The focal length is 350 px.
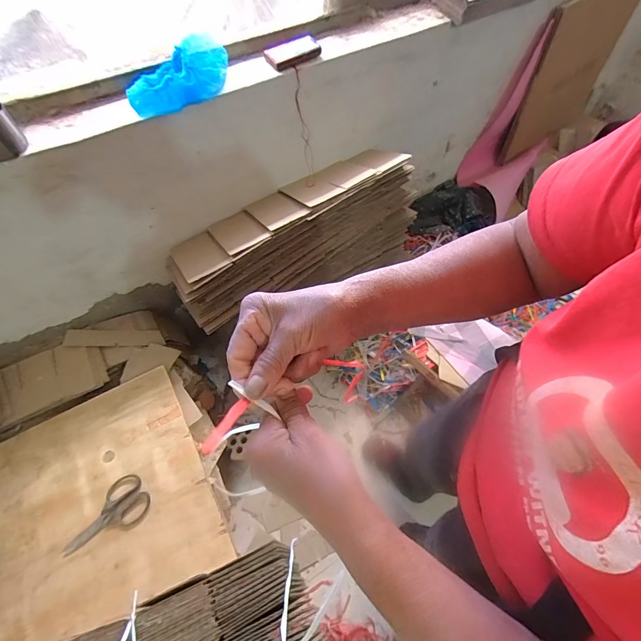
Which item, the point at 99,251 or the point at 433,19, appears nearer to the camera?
the point at 99,251

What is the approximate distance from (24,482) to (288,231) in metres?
0.846

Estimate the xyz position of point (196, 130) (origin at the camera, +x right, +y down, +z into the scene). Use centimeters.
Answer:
(-27.9, -42.6, 78.4)

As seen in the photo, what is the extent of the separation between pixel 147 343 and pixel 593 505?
105.1 centimetres

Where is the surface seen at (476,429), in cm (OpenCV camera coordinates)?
(14.2, 9.9, 31.8)

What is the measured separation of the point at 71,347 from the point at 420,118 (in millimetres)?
1334

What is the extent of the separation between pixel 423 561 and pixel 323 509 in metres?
0.076

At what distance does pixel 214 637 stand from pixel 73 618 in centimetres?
39.4

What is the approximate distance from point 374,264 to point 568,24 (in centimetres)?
111.9

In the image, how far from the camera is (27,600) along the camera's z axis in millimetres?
696

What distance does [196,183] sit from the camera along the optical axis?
2.886ft

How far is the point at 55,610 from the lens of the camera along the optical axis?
693 mm

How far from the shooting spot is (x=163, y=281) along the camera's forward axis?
1056 mm

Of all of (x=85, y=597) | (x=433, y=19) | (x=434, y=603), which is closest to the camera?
(x=434, y=603)

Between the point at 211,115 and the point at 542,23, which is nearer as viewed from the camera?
the point at 211,115

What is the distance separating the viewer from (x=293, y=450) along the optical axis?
0.792 feet

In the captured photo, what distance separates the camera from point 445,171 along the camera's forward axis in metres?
1.602

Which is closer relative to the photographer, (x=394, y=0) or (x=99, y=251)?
(x=99, y=251)

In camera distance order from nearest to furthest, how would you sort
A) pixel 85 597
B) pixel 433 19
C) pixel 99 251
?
pixel 85 597
pixel 99 251
pixel 433 19

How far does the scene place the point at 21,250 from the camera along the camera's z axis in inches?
28.84

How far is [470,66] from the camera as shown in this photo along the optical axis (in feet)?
3.863

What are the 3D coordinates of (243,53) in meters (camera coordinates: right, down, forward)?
(-0.179, -0.624, 0.815)

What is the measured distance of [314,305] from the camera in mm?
266
